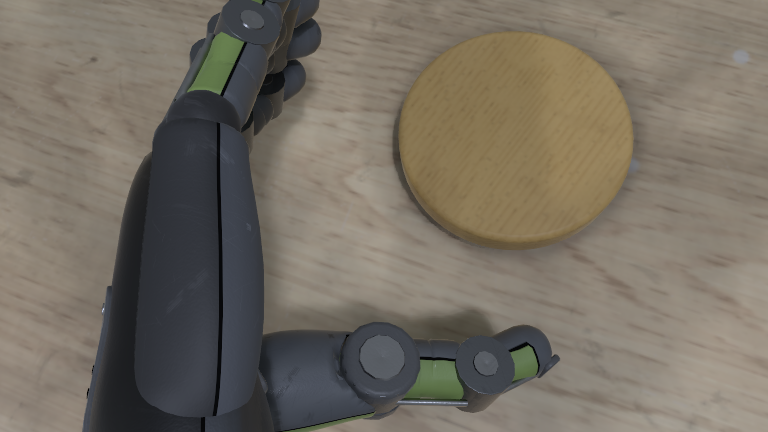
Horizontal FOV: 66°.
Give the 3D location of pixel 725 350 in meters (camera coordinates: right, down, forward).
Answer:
(0.141, 0.055, 0.243)

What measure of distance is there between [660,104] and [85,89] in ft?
0.944

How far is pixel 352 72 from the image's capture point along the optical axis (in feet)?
0.971

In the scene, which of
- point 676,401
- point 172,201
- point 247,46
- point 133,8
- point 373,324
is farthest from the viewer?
point 133,8

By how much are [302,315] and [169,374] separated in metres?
0.157

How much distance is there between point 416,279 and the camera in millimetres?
262

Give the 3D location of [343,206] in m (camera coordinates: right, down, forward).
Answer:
(-0.019, -0.004, 0.275)

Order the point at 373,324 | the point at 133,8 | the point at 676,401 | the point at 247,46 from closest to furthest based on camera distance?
the point at 247,46
the point at 373,324
the point at 676,401
the point at 133,8

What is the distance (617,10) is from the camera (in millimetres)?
294

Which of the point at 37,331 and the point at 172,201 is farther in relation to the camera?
the point at 37,331

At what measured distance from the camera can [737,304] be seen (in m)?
0.248

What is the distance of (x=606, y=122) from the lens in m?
0.249

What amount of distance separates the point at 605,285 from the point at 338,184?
12.8cm

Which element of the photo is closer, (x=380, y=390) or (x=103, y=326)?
(x=103, y=326)

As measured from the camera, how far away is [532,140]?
25.0cm

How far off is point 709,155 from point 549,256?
88 millimetres

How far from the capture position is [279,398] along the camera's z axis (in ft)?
0.509

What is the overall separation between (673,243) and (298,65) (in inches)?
6.96

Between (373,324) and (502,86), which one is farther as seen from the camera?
(502,86)

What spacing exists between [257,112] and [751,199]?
0.216 meters

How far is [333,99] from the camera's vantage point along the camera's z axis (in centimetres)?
29.2

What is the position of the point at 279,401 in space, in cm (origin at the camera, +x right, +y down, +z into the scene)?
(-2.8, 4.9, 15.5)

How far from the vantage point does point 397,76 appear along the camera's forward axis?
293mm
